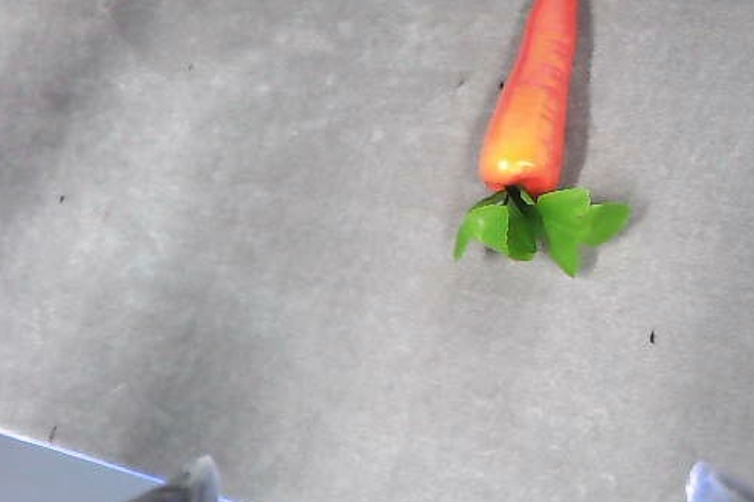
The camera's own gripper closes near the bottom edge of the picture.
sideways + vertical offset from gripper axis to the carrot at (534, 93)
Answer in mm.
37 mm to the right, then 68 mm up

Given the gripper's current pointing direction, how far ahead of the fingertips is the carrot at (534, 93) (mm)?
241 mm

